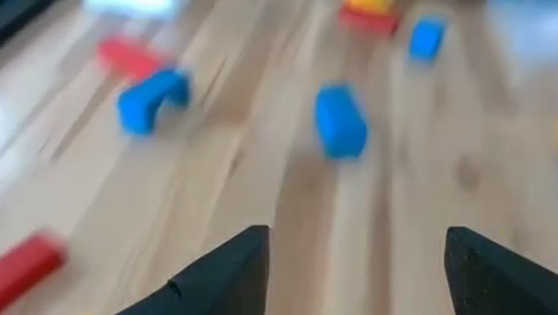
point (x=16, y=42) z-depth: 519 mm
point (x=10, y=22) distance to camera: 527 mm
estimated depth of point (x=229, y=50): 518 mm
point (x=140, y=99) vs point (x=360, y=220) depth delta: 55 mm
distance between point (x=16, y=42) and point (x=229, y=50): 225 mm
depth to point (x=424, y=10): 613 mm
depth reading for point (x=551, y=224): 338 mm
